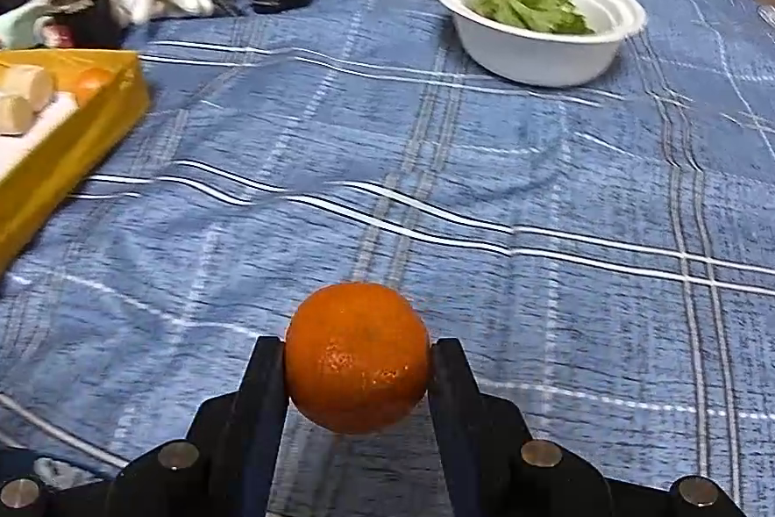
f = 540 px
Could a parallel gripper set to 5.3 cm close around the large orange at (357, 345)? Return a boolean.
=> True
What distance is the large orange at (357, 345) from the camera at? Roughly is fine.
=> It's roughly 0.11 m from the lens.
